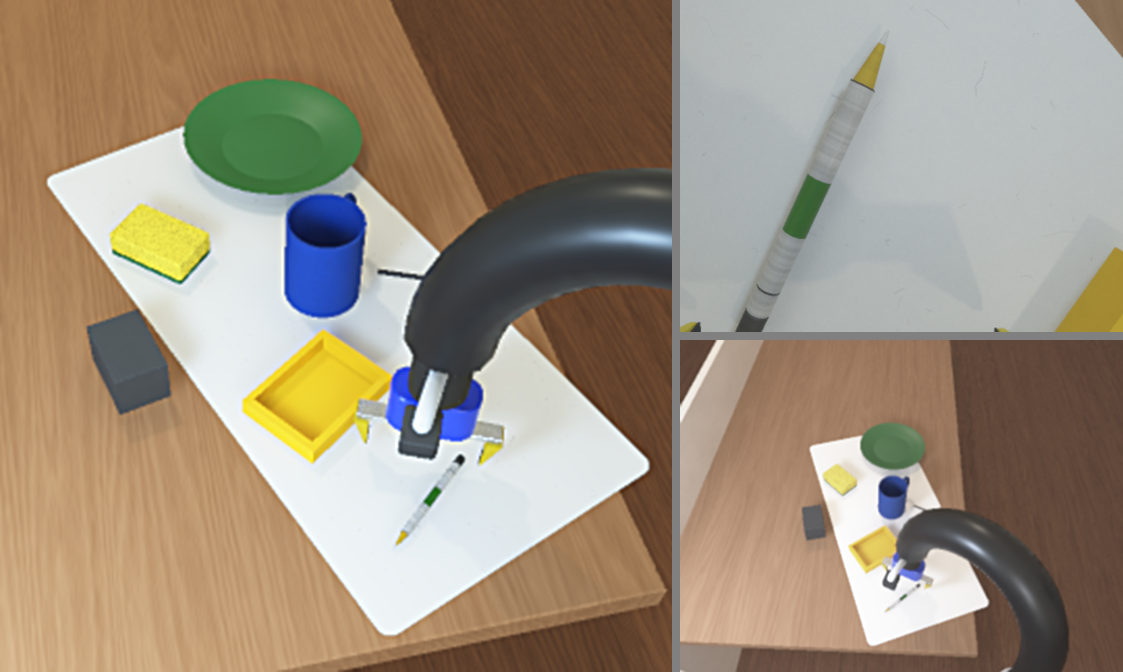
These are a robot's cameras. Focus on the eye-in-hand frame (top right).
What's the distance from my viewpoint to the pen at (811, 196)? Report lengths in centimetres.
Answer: I'd say 12.3 centimetres.
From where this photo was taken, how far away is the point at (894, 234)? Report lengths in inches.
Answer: 5.4 inches or so.
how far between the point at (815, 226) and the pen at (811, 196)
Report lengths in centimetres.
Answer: Roughly 1.5 centimetres in a straight line.
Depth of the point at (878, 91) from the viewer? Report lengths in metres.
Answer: Roughly 0.129 metres from the viewpoint.
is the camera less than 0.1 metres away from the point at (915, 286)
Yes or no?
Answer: no
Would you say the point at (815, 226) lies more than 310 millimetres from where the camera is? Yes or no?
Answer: no
